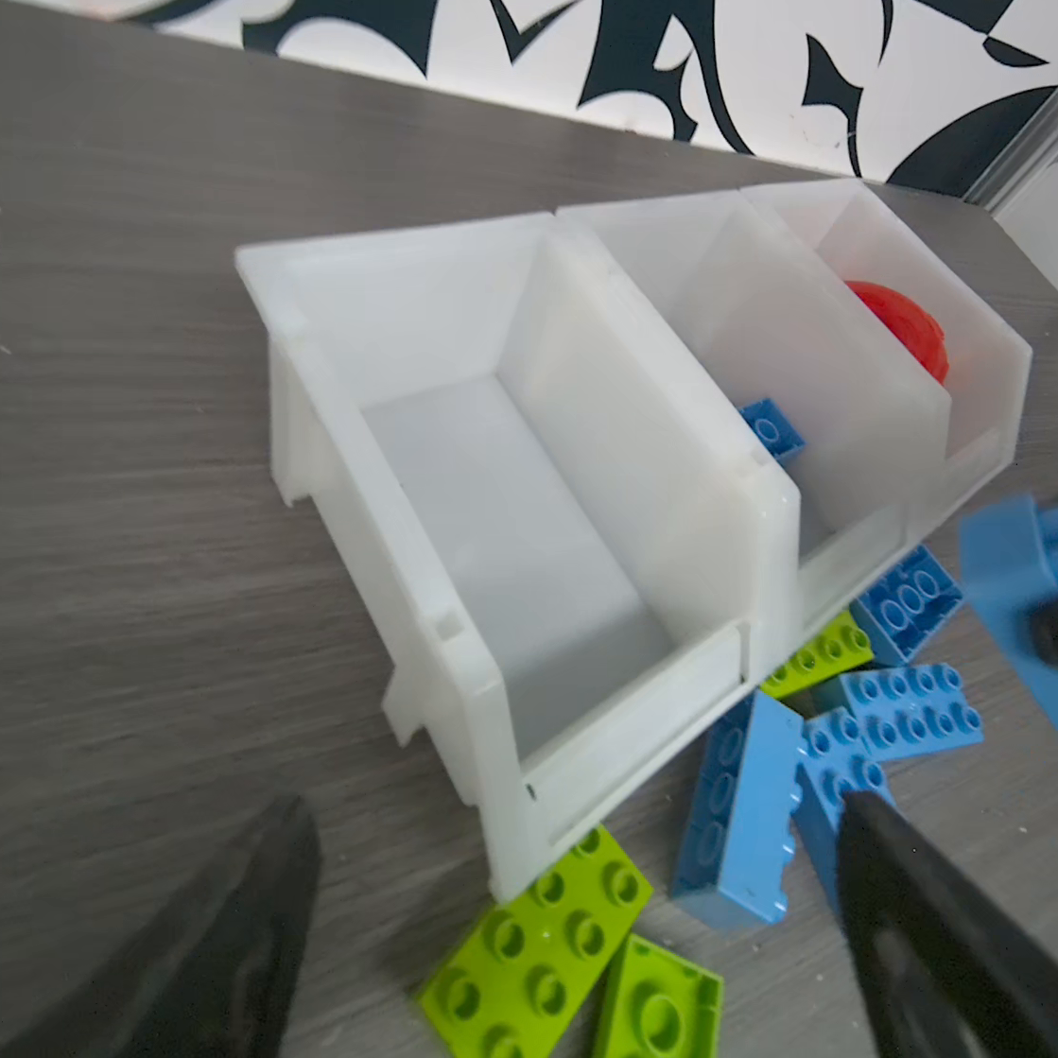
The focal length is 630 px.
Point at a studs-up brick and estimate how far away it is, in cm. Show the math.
Position in the image: (499, 1002)
Opposite edges: (488, 909), (588, 993)
Span in the image = √((588 - 488)² + (993 - 909)²) = 131 px
Physical span ≈ 3.3 cm
Distance = focal length · physical span / span in the image = 630 · 3.3 / 131 = 15.9 cm
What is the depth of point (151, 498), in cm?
21.8
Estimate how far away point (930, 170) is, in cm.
70.4
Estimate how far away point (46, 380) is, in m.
0.228
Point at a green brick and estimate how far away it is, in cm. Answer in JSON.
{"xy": [663, 998], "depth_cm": 18.2}
